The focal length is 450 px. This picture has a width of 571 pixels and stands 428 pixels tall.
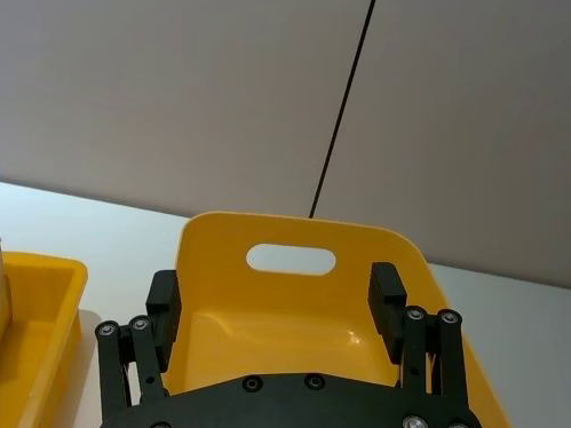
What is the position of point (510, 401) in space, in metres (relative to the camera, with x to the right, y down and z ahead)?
(0.216, 0.180, 0.443)

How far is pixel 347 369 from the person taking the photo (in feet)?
1.37

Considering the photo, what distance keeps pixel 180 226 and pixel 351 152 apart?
0.699 feet

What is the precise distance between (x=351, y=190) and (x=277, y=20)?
0.21 m

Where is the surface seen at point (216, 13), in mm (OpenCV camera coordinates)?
(-64, -186, 411)

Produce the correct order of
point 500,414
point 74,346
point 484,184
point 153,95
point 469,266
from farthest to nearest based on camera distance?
point 469,266, point 484,184, point 153,95, point 74,346, point 500,414

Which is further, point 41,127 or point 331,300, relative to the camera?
point 41,127

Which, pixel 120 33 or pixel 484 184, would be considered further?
pixel 484 184

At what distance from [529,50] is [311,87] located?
198 millimetres

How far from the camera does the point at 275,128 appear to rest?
481 mm

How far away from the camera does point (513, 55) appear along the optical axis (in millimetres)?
421

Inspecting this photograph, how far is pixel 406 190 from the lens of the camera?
52.2 centimetres

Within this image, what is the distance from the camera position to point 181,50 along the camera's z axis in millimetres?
433

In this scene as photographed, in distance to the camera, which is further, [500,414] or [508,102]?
[508,102]

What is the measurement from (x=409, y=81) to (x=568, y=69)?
0.14 metres

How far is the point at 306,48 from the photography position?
1.405 feet

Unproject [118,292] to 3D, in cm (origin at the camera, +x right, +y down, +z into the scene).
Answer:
(-16.2, 7.6, 42.6)

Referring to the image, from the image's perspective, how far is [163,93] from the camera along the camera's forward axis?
0.46 meters

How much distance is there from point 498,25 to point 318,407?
1.335 ft

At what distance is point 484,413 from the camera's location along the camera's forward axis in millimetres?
285

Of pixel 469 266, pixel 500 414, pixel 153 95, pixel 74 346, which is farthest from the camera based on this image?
pixel 469 266

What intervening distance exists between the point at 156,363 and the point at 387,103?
1.266ft

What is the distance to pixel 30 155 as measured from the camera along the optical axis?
0.50 meters
